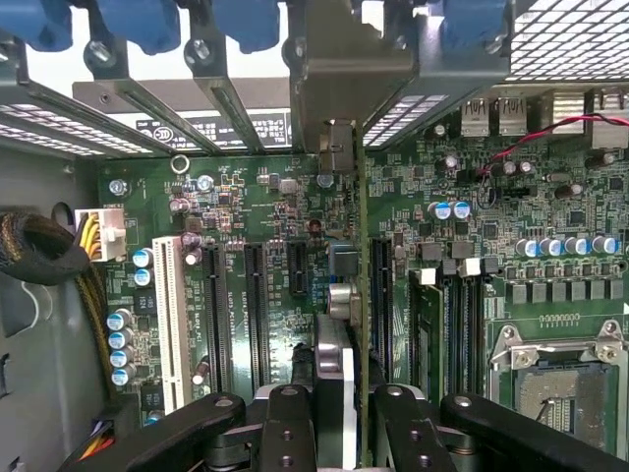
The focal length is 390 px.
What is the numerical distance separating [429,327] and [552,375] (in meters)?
0.083

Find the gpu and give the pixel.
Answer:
(338,295)

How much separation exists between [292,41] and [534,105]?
14.3 cm

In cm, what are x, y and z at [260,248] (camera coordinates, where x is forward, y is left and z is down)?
(18.4, 2.5, 0.4)

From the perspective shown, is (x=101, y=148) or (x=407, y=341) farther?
(x=407, y=341)

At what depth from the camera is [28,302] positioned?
0.142m

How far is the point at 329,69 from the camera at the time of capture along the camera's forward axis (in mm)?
84

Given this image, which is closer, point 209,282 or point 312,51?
point 312,51

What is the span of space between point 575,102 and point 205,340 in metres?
0.200

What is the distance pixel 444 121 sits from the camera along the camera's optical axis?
0.586 ft

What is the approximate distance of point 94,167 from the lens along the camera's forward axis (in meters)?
0.185

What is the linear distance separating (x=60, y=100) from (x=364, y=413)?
0.114m

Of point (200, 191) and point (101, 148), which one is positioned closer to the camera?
point (101, 148)

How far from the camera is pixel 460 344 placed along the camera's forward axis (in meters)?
0.196

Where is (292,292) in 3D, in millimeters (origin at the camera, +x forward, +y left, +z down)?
(185, 10, 25)

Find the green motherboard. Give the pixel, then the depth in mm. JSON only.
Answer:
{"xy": [256, 227], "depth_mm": 190}

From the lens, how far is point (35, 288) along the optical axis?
0.469ft

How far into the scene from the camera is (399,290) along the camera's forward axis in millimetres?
196

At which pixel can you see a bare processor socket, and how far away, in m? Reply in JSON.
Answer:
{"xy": [565, 387], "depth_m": 0.202}

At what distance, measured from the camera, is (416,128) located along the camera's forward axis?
142mm
